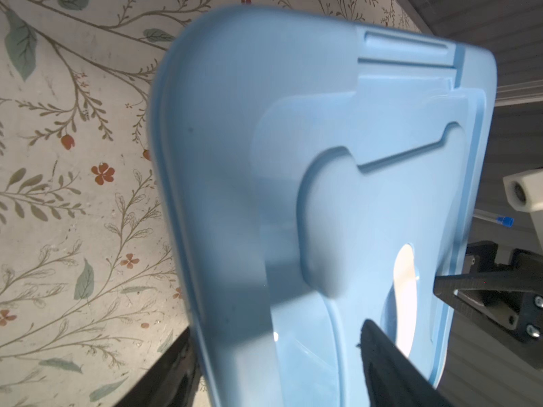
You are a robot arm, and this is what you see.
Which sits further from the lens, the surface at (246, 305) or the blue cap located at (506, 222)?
The blue cap located at (506, 222).
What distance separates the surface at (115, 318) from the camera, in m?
Roughly 0.227 meters.
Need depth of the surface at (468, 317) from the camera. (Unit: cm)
Roughly 17.7 centimeters.
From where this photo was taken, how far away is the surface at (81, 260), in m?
Roughly 0.206 meters.
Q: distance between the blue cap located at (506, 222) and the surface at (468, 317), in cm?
Roughly 33.8 centimeters.
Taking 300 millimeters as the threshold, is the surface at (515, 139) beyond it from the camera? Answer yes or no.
Yes.
